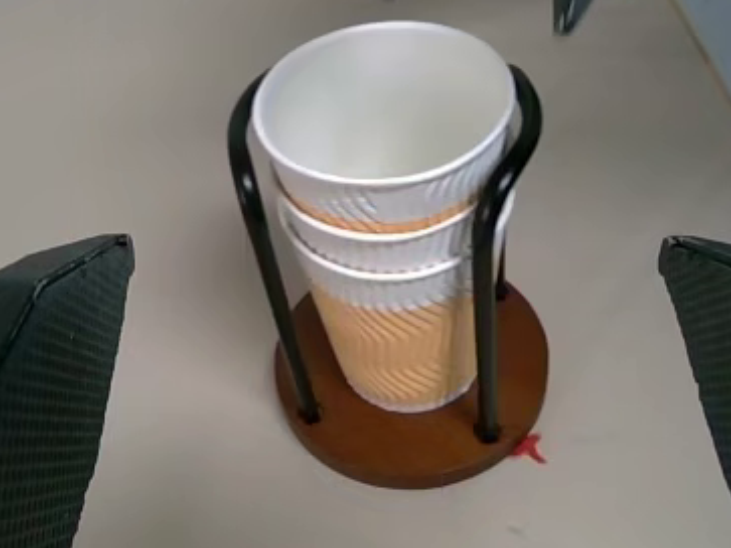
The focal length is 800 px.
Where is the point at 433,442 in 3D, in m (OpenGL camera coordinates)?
(0.023, -0.056, -0.275)

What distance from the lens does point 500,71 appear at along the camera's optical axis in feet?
0.674

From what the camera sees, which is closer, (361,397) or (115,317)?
(115,317)

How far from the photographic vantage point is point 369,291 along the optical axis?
0.755 ft

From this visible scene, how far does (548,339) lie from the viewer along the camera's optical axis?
0.999 feet

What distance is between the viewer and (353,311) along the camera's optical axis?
0.241 meters

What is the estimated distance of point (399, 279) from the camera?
22.3 cm

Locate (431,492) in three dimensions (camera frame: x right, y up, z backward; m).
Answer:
(0.022, -0.072, -0.272)

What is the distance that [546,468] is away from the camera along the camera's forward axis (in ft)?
0.893

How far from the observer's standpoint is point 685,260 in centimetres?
10.1

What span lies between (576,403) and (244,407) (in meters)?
0.119

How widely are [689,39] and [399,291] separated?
27.6 cm

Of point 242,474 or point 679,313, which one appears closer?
point 679,313

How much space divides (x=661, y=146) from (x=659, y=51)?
0.243ft

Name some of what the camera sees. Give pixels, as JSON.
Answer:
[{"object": "wire cup holder", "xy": [405, 452]}]

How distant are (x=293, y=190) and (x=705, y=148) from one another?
0.233 m

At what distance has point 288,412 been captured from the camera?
0.291 metres

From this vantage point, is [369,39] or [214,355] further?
[214,355]
